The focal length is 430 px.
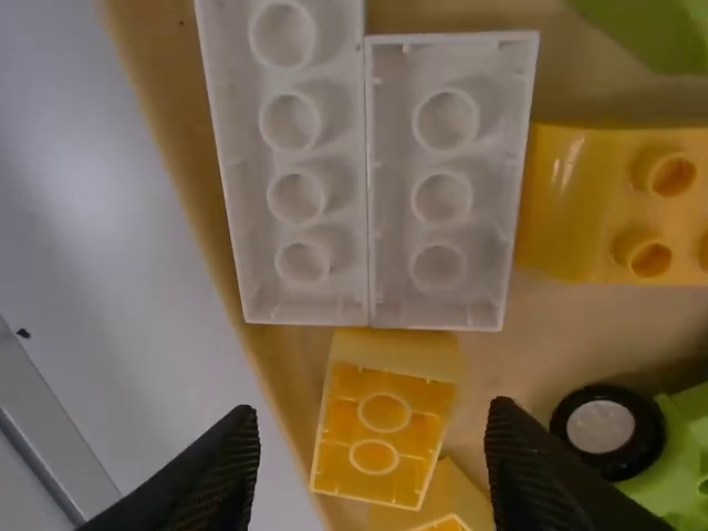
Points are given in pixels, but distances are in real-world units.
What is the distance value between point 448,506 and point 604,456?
4.8 cm

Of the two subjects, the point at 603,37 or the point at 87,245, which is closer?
the point at 603,37

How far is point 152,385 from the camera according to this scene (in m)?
0.146

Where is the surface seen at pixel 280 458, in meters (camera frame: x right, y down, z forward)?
(-0.030, 0.068, 0.155)

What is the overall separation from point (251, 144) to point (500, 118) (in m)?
0.054

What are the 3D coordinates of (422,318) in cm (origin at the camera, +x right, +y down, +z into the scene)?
(1.5, 1.2, 11.0)

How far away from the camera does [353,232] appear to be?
0.103 m

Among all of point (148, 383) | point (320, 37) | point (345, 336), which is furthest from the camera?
point (148, 383)

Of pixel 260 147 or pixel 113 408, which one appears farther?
pixel 113 408

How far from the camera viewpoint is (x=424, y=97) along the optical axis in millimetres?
88

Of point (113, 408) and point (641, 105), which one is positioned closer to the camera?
point (641, 105)

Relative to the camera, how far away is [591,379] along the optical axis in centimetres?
12.9

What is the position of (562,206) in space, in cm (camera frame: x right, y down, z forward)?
(4.2, -1.4, 9.2)

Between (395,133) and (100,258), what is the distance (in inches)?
3.75

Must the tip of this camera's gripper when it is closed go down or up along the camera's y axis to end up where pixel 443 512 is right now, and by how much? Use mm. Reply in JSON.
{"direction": "down", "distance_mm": 40}

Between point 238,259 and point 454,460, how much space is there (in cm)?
10.0

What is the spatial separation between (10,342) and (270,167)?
0.378 ft

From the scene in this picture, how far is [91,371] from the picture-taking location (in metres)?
0.145

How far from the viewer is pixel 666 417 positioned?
4.58 inches

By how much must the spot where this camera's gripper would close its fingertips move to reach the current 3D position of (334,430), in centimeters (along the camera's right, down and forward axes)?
(-0.8, 1.0, 2.4)

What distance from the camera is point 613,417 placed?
0.393ft

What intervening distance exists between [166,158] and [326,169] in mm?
42

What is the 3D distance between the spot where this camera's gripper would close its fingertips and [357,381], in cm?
1.8

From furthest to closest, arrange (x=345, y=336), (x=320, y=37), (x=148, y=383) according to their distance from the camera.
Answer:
(x=148, y=383) → (x=345, y=336) → (x=320, y=37)

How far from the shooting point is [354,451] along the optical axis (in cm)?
12.0

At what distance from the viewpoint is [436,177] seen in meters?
0.096

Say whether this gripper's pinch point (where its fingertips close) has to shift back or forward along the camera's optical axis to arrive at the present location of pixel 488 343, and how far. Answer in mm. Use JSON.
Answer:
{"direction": "forward", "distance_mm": 32}
